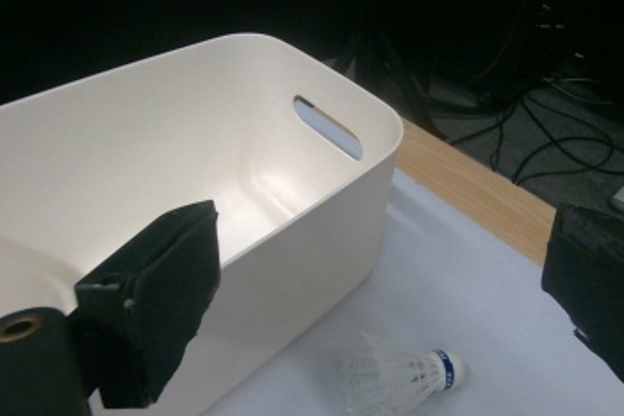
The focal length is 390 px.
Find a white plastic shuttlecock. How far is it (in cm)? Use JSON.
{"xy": [393, 375], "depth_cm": 23.7}
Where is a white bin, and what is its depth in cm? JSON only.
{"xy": [177, 131], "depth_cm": 31.8}
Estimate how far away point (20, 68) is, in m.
0.942
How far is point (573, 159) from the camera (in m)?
1.351
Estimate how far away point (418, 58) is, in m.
1.392
